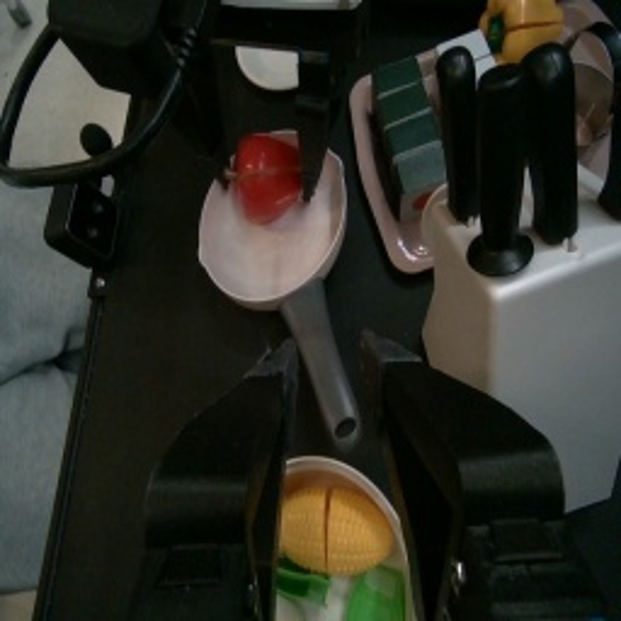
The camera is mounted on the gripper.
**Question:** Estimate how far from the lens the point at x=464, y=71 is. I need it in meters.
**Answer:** The depth is 0.15 m.

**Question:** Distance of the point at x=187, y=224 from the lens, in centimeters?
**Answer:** Estimated at 32 cm.

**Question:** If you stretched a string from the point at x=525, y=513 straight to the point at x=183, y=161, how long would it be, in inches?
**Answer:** Around 13 in, point to point.

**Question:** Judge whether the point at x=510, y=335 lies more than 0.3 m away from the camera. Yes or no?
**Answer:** no

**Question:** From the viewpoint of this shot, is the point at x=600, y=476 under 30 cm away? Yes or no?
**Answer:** yes

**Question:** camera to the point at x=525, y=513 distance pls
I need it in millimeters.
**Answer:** Close to 71 mm.

